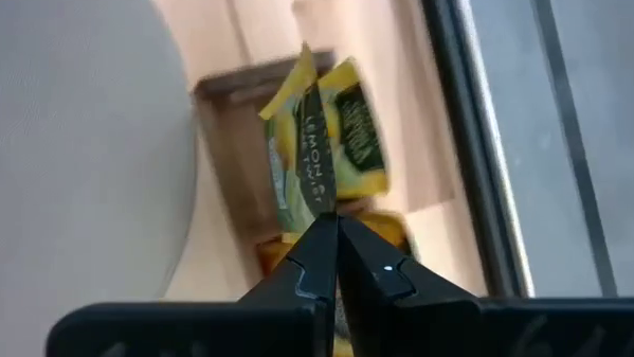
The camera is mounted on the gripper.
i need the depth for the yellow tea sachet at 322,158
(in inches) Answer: 4.7
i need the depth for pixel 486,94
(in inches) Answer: 10.1
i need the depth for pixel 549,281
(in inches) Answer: 52.5
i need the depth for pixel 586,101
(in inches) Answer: 55.0
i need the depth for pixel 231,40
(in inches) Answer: 8.9
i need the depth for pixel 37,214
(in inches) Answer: 7.7
